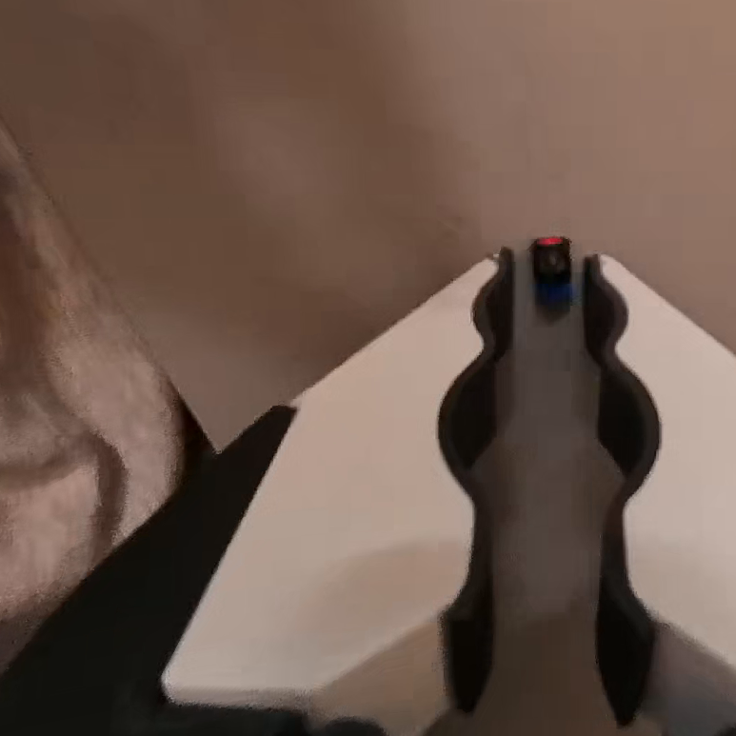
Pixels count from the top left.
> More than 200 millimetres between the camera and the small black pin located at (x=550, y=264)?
Nope.
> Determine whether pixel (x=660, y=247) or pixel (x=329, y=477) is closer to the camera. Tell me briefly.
Of pixel (x=660, y=247) and pixel (x=329, y=477), the lower depth value goes to pixel (x=329, y=477).
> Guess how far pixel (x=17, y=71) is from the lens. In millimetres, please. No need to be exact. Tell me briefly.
From the lens, pixel (x=17, y=71) is about 160 millimetres away.
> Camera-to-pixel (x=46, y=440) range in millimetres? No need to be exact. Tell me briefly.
The range from the camera to pixel (x=46, y=440) is 195 millimetres.
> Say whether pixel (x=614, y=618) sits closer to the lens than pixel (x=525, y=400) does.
Yep.
